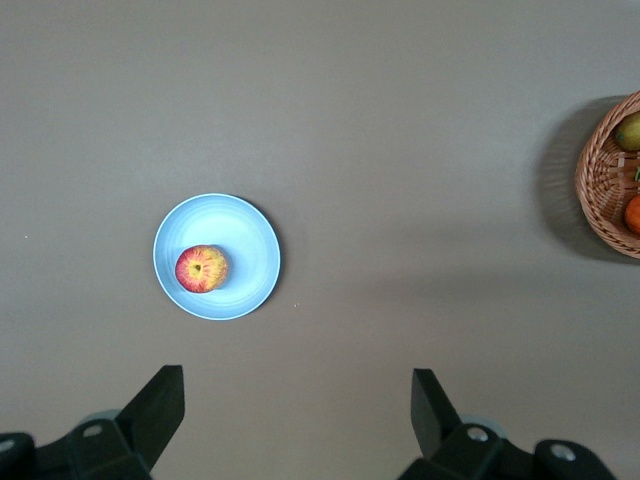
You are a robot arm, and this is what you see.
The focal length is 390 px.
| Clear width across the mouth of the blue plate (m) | 0.185 |
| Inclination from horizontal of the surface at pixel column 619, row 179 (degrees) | 3 |
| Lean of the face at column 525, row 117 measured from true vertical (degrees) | 90 |
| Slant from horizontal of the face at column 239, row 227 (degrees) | 4 |
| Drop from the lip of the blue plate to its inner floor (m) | 0.018 |
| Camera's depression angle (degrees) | 83 |
